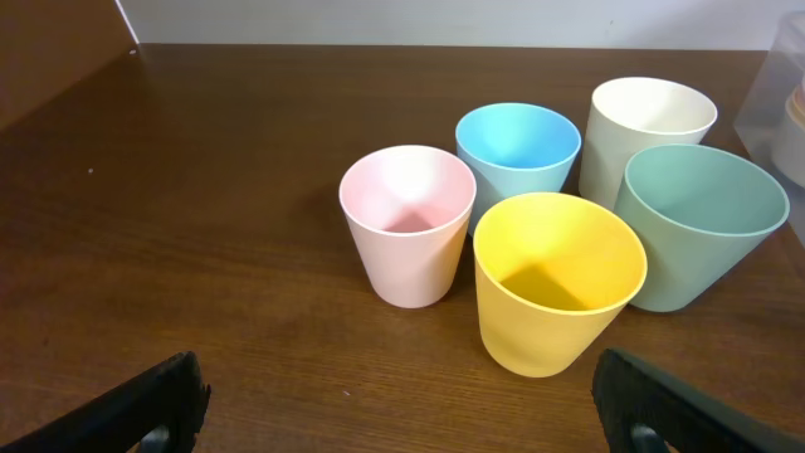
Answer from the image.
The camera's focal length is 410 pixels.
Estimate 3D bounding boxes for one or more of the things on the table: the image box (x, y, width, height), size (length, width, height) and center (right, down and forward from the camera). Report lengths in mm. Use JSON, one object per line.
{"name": "yellow cup", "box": [474, 193, 174, 185], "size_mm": [76, 73, 84], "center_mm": [75, 39, 218]}
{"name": "pink cup", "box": [340, 145, 135, 163], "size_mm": [73, 72, 83], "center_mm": [5, 8, 257]}

